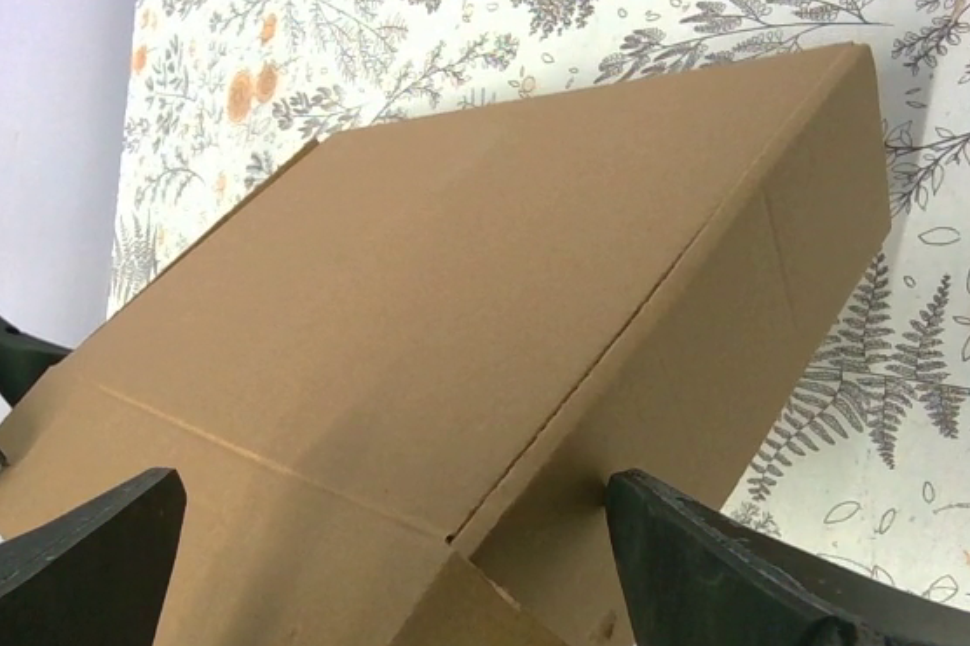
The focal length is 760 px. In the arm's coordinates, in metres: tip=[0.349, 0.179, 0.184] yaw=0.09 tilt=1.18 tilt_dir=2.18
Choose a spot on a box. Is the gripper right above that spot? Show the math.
Box: at (471, 313)
Spot straight below the gripper: (398, 483)
Error right in the image ≈ -0.015 m, ignoring height (the point only appears right of the landing spot because of the viewpoint)
Error up in the image ≈ 0.039 m
Image right, in the arm's axes = (cos(yaw), sin(yaw)) = (cos(0.09), sin(0.09)) = (0.996, 0.090)
Image up, in the arm's axes = (-sin(yaw), cos(yaw)) = (-0.090, 0.996)
Move = error right × image right + error up × image up = -0.015 × (0.996, 0.090) + 0.039 × (-0.090, 0.996) = (-0.018, 0.037) m
Target = tip + move = (0.349, 0.179) + (-0.018, 0.037) = (0.331, 0.216) m
Distance to move = √((-0.018)² + 0.037²) = 0.041 m
Lined up (within 0.02 m)? 0.041 ≥ 0.02, so no
